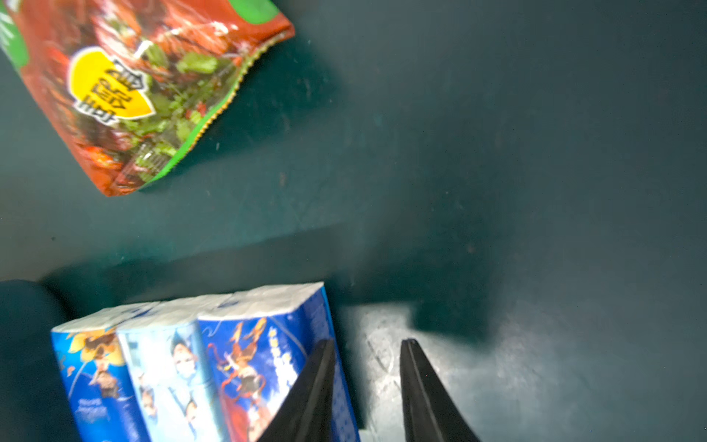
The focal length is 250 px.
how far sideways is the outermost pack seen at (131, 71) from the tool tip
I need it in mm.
Left by 80 mm

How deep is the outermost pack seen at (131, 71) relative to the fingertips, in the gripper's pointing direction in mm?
36 mm

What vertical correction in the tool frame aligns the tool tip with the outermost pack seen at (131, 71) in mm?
Up by 92 mm

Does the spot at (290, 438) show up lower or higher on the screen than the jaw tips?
Lower

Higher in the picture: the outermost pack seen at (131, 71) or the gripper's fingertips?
The outermost pack seen at (131, 71)

